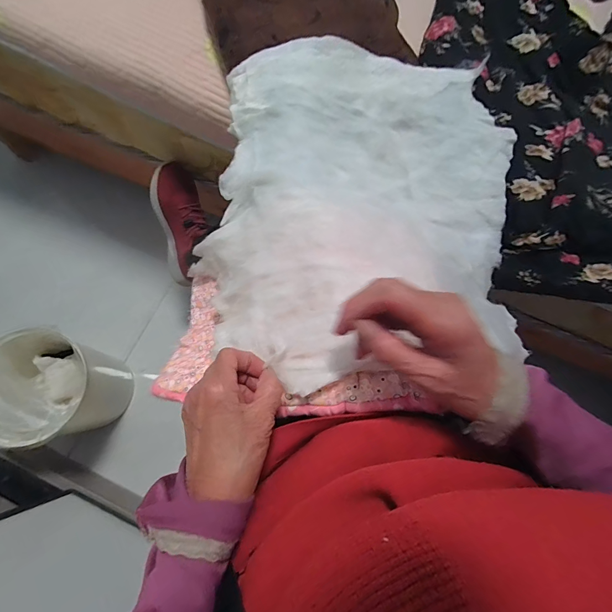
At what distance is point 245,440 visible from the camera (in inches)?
9.41

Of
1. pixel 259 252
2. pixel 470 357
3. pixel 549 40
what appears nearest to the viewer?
pixel 470 357

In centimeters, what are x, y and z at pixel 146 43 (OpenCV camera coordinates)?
(-23.3, -38.2, 51.8)

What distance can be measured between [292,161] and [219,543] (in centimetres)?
34.0

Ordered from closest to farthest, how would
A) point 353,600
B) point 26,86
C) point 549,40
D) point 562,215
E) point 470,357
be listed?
point 353,600, point 470,357, point 562,215, point 549,40, point 26,86

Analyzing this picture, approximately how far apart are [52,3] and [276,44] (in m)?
0.39

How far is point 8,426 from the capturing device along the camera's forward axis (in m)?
0.65

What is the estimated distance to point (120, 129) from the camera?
654 mm

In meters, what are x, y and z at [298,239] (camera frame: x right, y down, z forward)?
(-0.007, -0.065, 0.349)

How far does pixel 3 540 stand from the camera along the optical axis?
1.635 ft

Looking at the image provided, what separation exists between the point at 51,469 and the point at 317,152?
0.85m

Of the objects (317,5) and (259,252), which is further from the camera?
(317,5)

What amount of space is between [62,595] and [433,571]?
25.60 inches

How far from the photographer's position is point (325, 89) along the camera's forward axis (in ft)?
1.35

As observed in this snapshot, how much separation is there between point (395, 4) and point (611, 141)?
35.4 centimetres

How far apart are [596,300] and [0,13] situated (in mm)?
927

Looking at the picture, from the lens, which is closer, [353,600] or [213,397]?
[353,600]

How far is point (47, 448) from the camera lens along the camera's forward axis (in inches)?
32.08

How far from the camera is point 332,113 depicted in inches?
16.22

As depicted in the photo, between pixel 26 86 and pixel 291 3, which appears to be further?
pixel 26 86

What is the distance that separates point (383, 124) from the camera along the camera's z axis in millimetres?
431

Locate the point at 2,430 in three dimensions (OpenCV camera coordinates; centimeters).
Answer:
(-54.7, 22.4, 64.1)

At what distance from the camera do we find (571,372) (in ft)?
2.62
